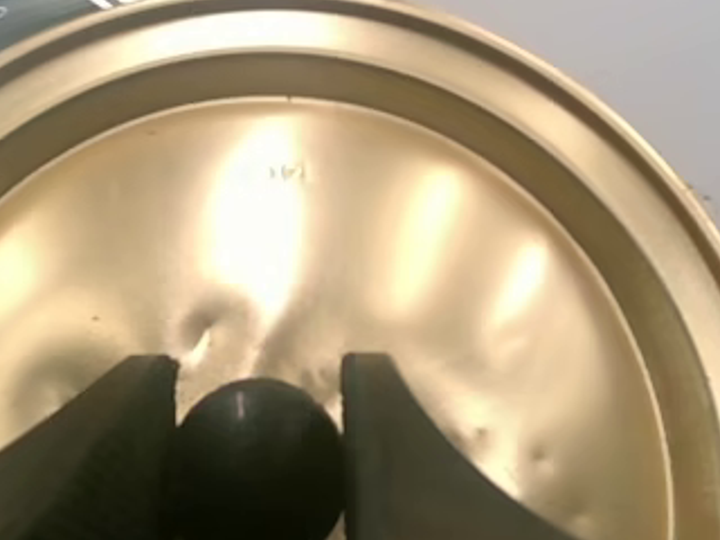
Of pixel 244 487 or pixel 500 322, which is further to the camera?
pixel 500 322

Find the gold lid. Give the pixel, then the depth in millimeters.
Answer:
(295,201), 144 millimeters

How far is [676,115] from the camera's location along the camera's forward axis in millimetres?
469

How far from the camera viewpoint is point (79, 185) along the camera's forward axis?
145 millimetres

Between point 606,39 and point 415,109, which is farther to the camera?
point 606,39

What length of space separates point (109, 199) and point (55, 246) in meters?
0.011

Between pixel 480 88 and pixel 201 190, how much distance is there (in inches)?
1.95

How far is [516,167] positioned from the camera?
14.8 centimetres

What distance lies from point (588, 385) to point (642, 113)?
1.175 ft

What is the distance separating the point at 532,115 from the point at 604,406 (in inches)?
1.91

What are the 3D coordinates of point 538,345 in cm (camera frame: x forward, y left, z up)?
(14.4, -2.9, -1.2)

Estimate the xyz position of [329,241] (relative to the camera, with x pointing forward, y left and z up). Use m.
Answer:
(0.144, 0.005, 0.005)

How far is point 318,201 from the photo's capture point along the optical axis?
145 mm

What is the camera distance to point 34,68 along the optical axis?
142 millimetres

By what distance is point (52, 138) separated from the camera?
0.144 meters

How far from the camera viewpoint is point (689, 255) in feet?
0.466

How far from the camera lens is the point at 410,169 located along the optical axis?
0.147 meters

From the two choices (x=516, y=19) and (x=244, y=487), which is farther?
(x=516, y=19)
